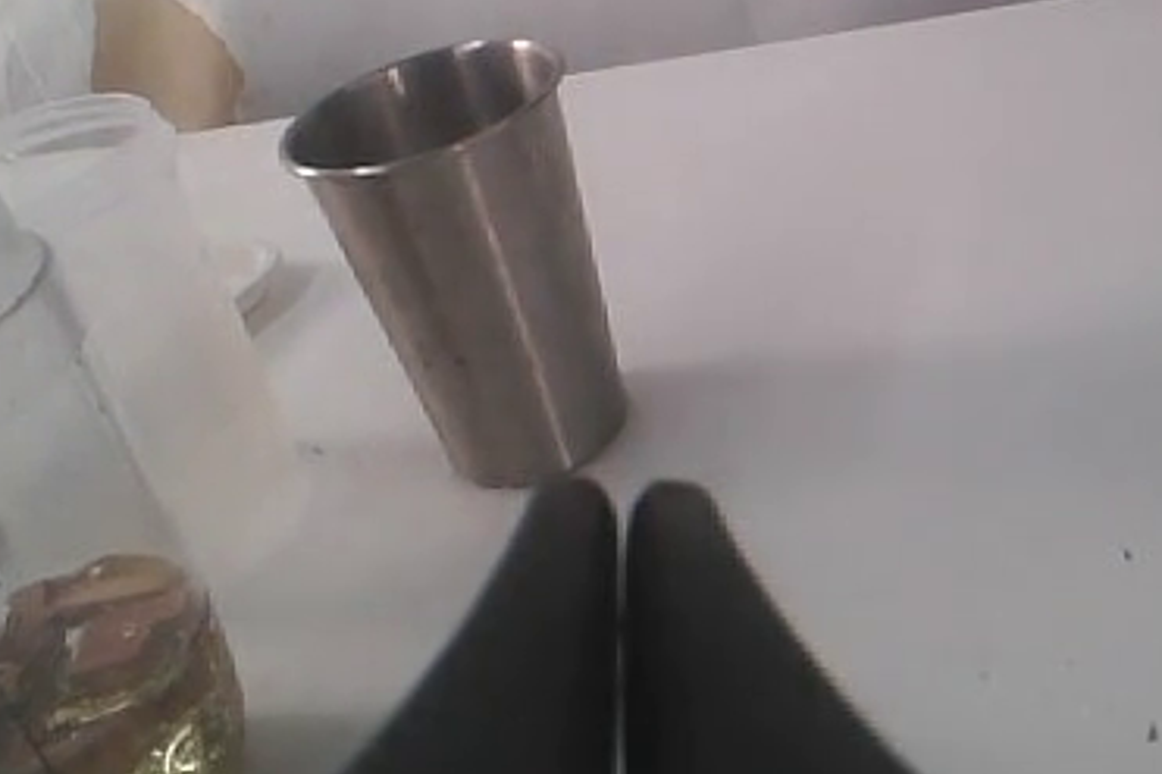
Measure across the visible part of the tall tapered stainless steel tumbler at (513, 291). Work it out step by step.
Physical size ~ 13.8 cm
Endpoints: (399, 62), (594, 452)
Size in pixels = sqrt((594 - 399)**2 + (452 - 62)**2) = 436 px
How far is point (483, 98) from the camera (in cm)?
48.3
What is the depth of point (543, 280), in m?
0.45
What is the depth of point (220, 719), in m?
0.39
